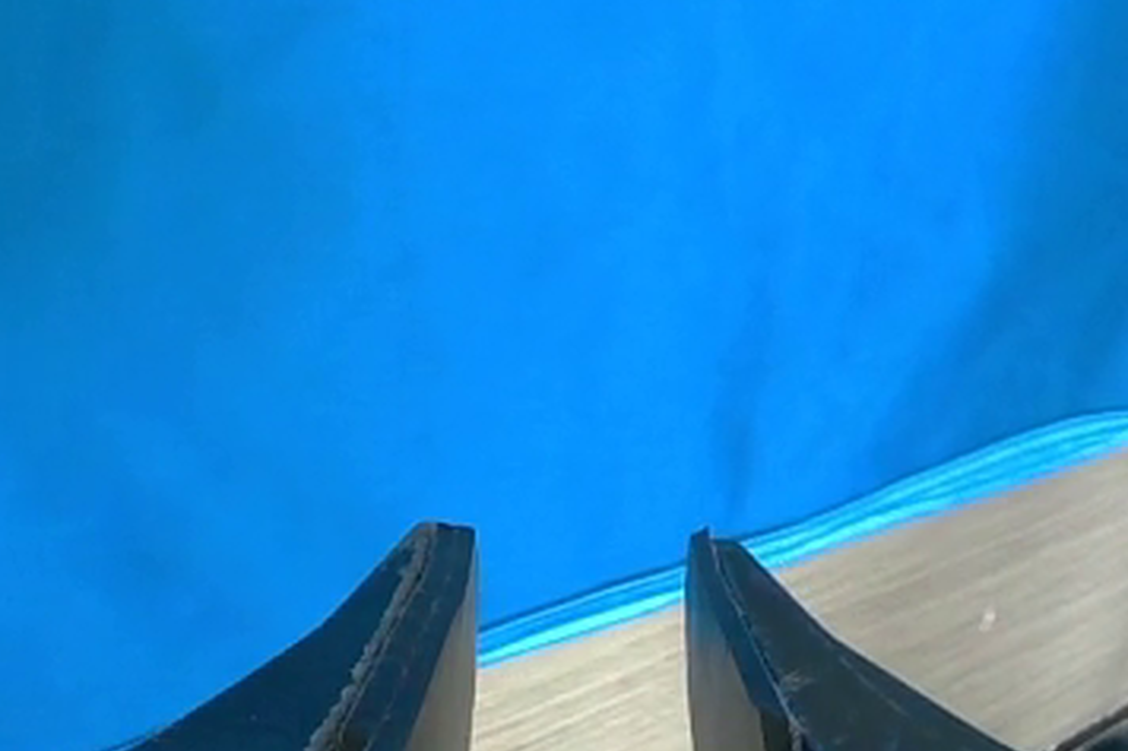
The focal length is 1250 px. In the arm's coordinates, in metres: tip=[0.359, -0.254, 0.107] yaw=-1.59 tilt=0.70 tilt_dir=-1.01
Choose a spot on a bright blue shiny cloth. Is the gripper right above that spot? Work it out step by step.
Bright blue shiny cloth: pixel (226, 106)
Going straight down, the gripper lands at: (275, 288)
Error right in the image ≈ -0.005 m
Error up in the image ≈ 0.033 m
Image right, in the arm's axes = (cos(yaw), sin(yaw)) = (cos(-1.59), sin(-1.59)) = (-0.019, -1.000)
Image up, in the arm's axes = (-sin(yaw), cos(yaw)) = (1.000, -0.019)
Move = error right × image right + error up × image up = -0.005 × (-0.019, -1.000) + 0.033 × (1.000, -0.019) = (0.033, 0.004) m
Target = tip + move = (0.359, -0.254) + (0.033, 0.004) = (0.392, -0.250) m
Distance to move = √(0.033² + 0.004²) = 0.033 m
Lined up (within 0.02 m)? 0.033 ≥ 0.02, so no
